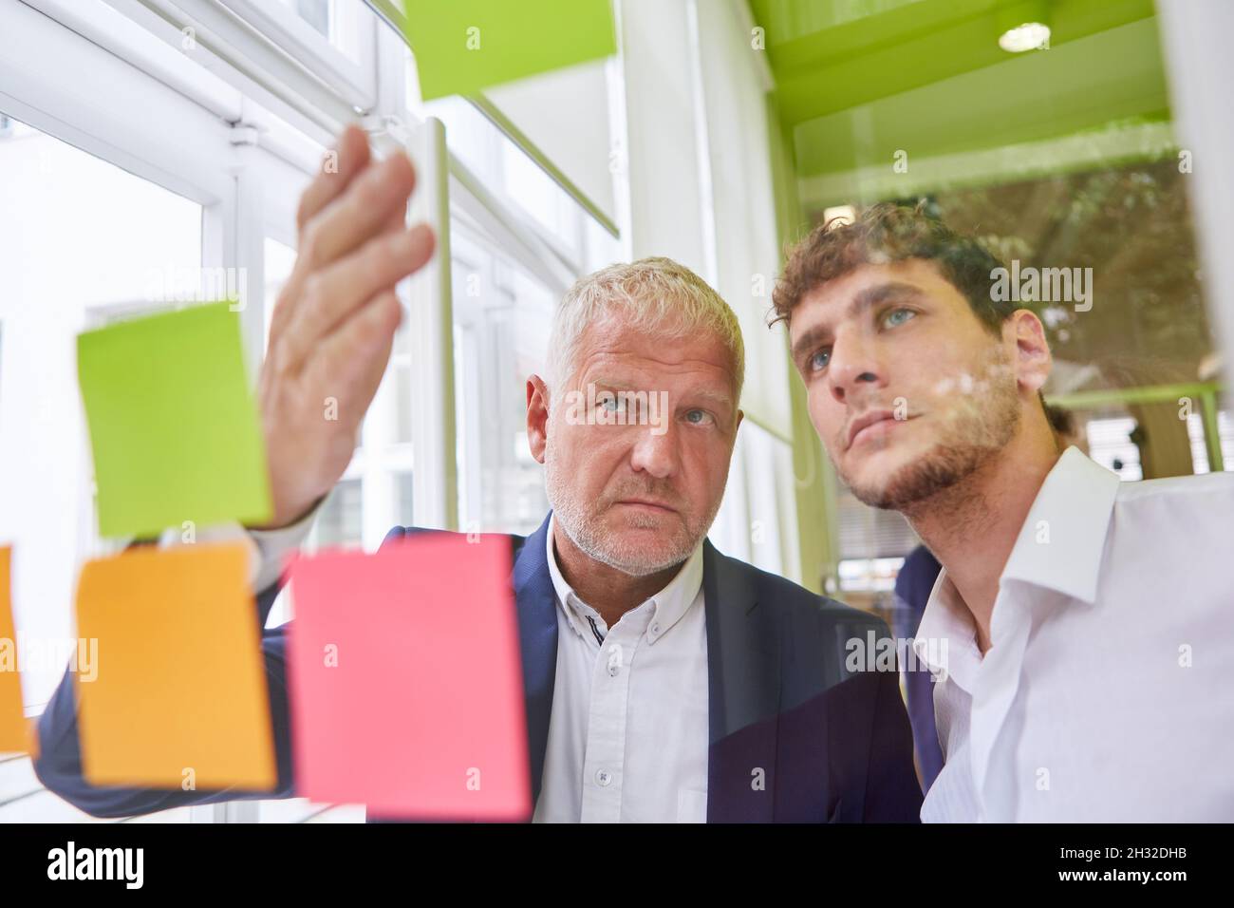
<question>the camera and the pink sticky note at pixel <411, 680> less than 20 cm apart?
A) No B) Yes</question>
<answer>A</answer>
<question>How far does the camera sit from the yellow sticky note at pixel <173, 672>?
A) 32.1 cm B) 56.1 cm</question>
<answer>A</answer>
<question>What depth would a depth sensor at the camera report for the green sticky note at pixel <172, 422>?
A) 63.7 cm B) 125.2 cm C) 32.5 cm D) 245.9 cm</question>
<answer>C</answer>
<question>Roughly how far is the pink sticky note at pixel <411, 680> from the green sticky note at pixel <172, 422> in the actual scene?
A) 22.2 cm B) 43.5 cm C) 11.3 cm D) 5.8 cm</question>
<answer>C</answer>
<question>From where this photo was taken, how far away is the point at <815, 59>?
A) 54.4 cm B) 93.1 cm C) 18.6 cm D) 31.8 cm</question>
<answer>D</answer>
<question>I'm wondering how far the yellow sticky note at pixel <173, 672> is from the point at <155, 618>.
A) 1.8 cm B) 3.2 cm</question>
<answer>A</answer>
